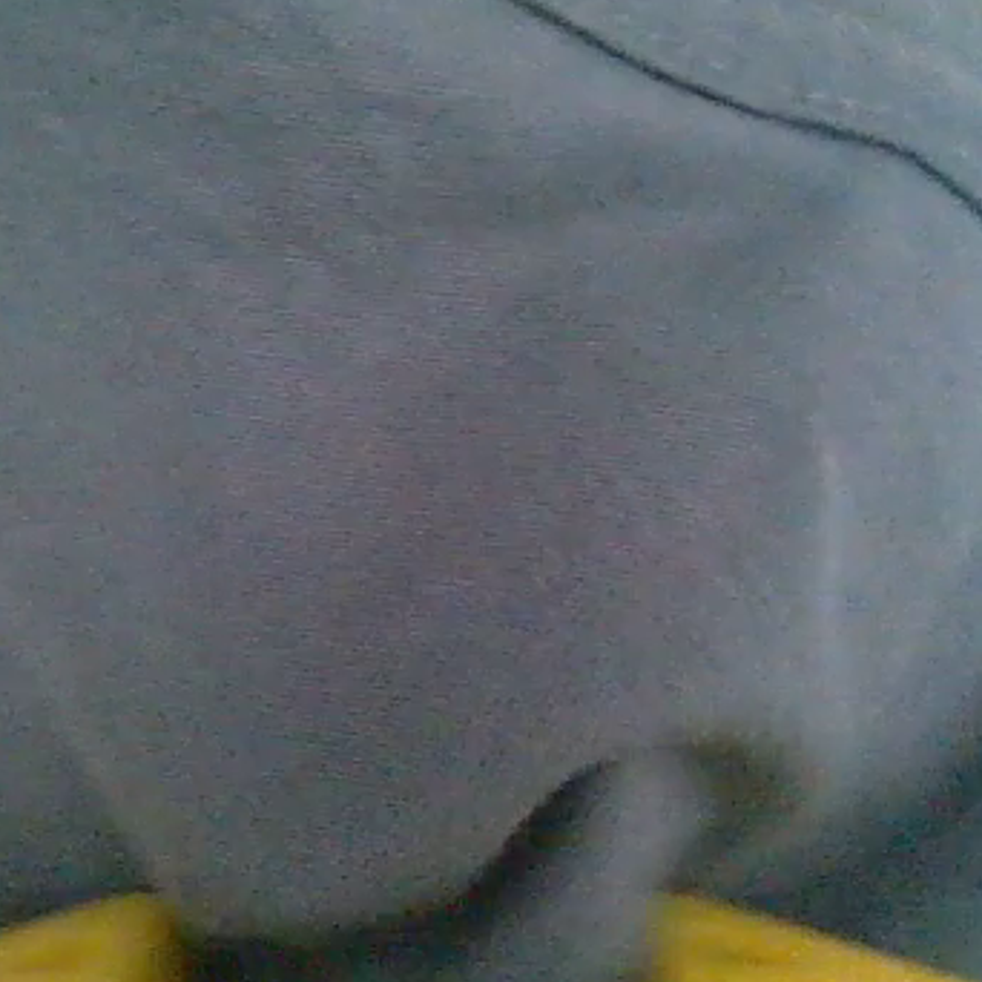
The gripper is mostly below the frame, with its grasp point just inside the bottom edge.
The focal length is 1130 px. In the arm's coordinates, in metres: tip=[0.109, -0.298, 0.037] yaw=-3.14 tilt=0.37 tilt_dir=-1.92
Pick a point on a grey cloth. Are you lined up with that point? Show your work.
Grey cloth: at (412, 409)
Going straight down, the gripper lands at: (396, 949)
Gap right in the picture ≈ 0.002 m
Gap up in the picture ≈ 0.044 m
Picture right, in the arm's axes = (cos(yaw), sin(yaw)) = (cos(-3.14), sin(-3.14)) = (-1.000, -0.002)
Picture up, in the arm's axes = (-sin(yaw), cos(yaw)) = (0.002, -1.000)
Move = gap right × picture right + gap up × picture up = 0.002 × (-1.000, -0.002) + 0.044 × (0.002, -1.000) = (-0.002, -0.044) m
Target = tip + move = (0.109, -0.298) + (-0.002, -0.044) = (0.107, -0.342) m
Distance to move = √((-0.002)² + (-0.044)²) = 0.044 m
Lined up (within 0.02 m)? 0.044 ≥ 0.02, so no
